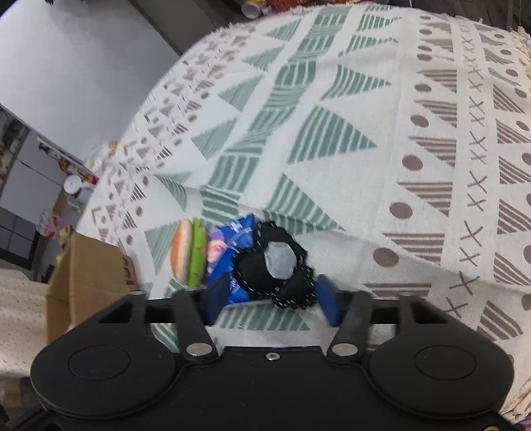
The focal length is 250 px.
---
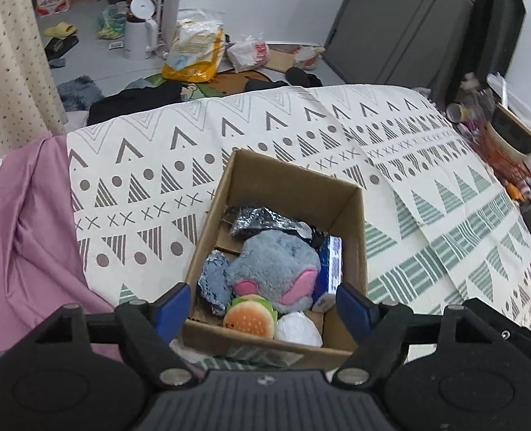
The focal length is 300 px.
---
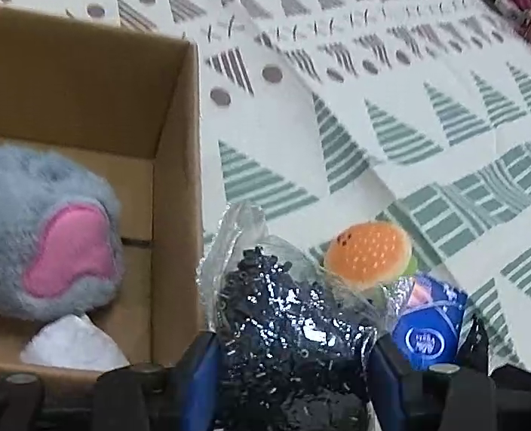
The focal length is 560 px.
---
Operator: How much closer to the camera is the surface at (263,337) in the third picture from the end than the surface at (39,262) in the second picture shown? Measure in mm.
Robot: 102 mm.
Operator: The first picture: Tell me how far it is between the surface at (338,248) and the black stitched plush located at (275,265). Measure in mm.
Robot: ~47 mm.
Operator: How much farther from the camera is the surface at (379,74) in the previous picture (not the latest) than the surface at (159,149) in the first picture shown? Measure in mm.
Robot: 972 mm.
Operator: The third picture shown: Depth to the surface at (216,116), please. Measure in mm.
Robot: ~393 mm.
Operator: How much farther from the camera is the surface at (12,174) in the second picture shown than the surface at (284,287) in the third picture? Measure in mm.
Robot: 170 mm.
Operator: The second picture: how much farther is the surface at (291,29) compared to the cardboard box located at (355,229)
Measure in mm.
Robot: ~1065 mm.
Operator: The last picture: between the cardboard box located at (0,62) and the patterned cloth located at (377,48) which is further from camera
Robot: The patterned cloth.
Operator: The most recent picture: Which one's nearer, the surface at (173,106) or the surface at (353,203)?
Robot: The surface at (173,106).
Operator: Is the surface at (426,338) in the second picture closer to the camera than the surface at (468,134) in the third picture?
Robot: Yes.
